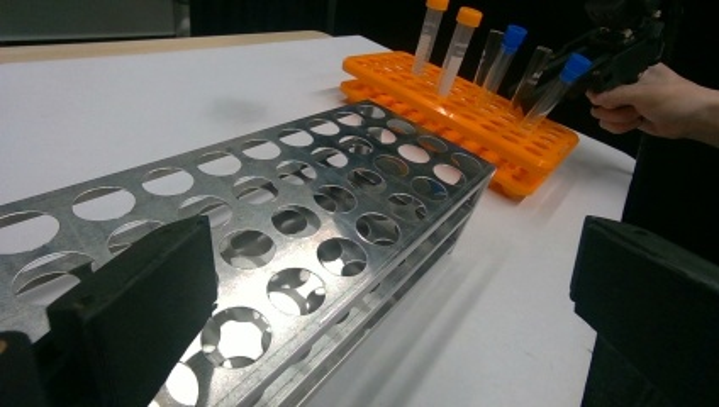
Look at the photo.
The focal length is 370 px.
lens-to-spot at pixel x=468, y=302 distance (inches):
9
lens-to-metal rack at pixel x=339, y=195 distance (inches):
7
lens-to-spot at pixel x=231, y=234 distance (inches):
5
lens-to-spot at pixel x=117, y=202 distance (inches):
9
